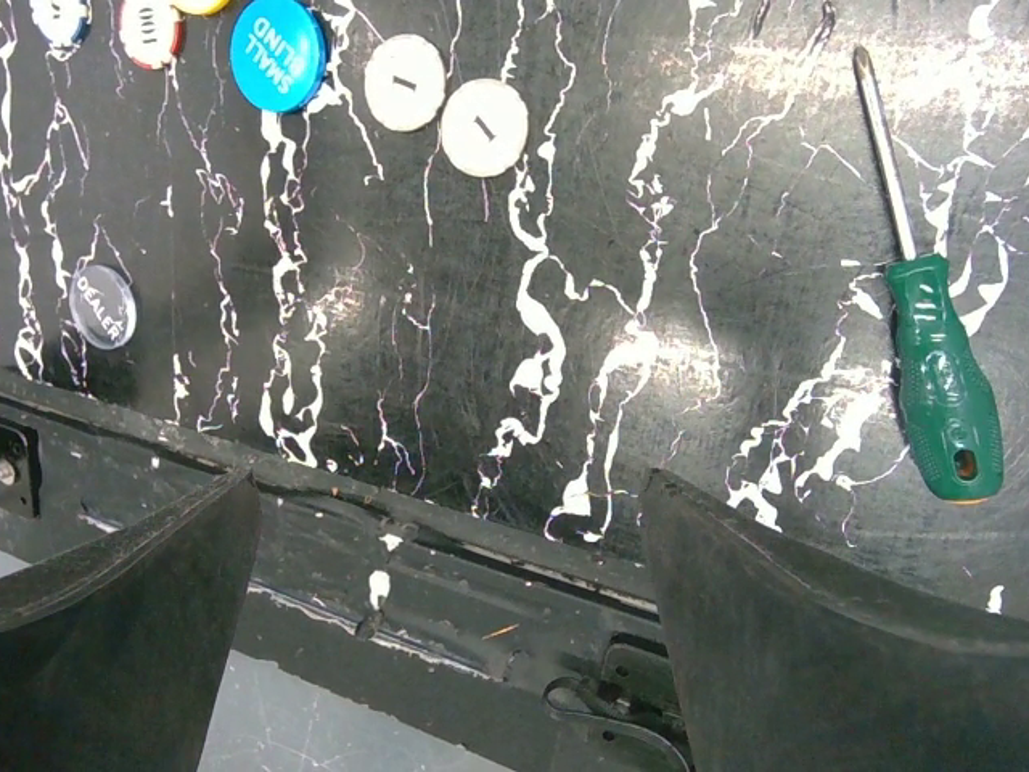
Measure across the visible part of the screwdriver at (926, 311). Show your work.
True span ≈ 15.5 cm
Endpoints: (874, 65), (968, 504)
Apparent span = sqrt((968 - 874)^2 + (504 - 65)^2) = 449 px
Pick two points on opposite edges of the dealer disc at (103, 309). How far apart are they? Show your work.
True span ≈ 5.1 cm
Endpoints: (103, 266), (103, 349)
Apparent span = 349 - 266 = 83 px
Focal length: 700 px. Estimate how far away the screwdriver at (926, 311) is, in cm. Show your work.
Depth = focal length * true span / apparent span = 700 * 15.5 / 449 = 24.2 cm
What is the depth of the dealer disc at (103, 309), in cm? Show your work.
Depth = focal length * true span / apparent span = 700 * 5.1 / 83 = 43.0 cm
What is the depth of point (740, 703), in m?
0.10
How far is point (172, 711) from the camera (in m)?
0.10
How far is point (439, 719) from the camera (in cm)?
39.6
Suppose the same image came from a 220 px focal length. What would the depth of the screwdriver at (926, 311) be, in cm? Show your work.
Depth = focal length * true span / apparent span = 220 * 15.5 / 449 = 7.6 cm
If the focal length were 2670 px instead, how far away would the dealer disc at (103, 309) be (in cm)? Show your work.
Depth = focal length * true span / apparent span = 2670 * 5.1 / 83 = 164.1 cm
